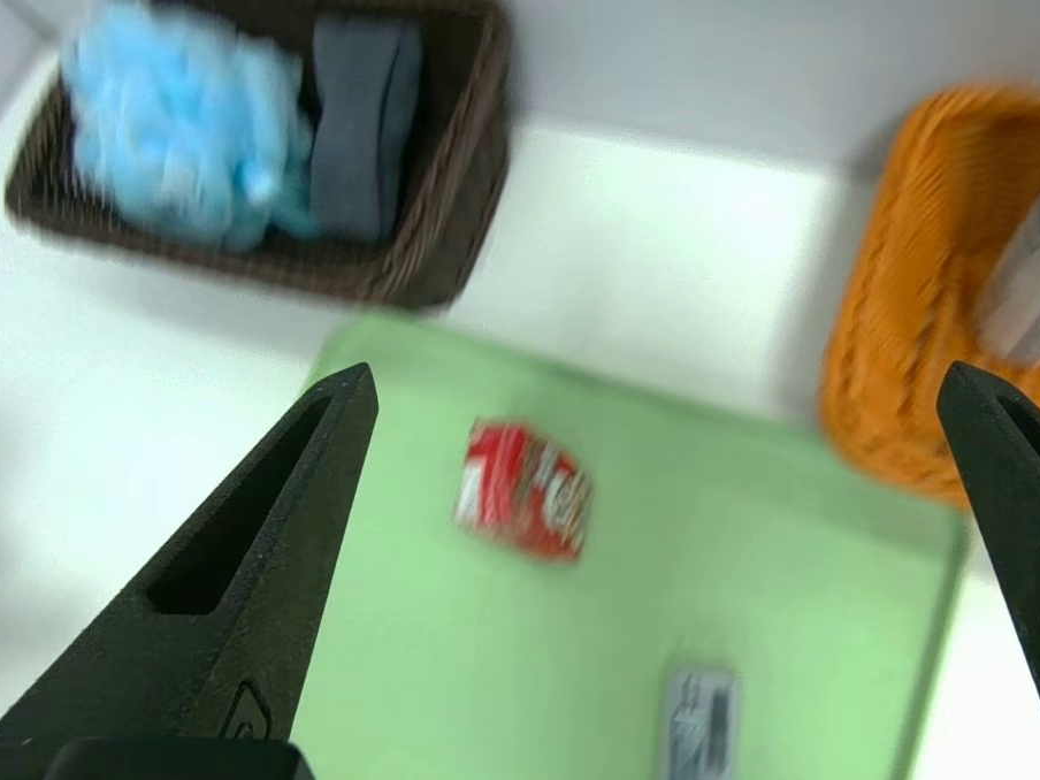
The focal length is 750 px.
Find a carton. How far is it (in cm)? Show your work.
Pixel: (520, 489)
Endpoints: (515, 549), (534, 431)
Apparent span = sqrt((534 - 515)^2 + (549 - 431)^2) = 120 px
True span ≈ 5.5 cm
Depth = focal length * true span / apparent span = 750 * 5.5 / 120 = 34.4 cm
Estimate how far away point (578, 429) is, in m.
0.43
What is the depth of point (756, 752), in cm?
35.0
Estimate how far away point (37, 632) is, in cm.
46.5
